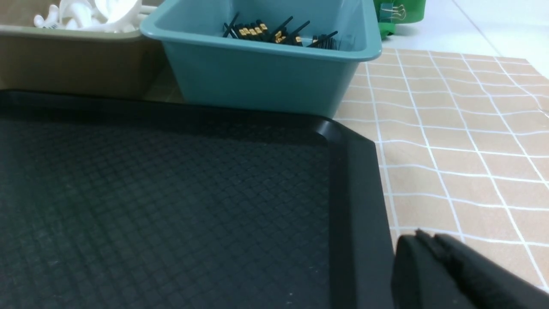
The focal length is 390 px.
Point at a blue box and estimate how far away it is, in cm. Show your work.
Pixel: (257, 81)
Edge pixels: (168, 59), (373, 59)
Size in the image = 373 - 168 = 205 px
Actual size: about 20.2 cm
Depth = focal length * actual size / size in the image = 390 * 20.2 / 205 = 38.4 cm
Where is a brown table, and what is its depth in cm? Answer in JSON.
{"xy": [463, 142], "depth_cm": 42.2}
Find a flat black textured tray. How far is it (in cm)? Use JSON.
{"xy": [171, 193], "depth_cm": 33.8}
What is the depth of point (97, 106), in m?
0.433
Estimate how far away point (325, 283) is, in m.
0.273
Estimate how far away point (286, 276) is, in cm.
27.6
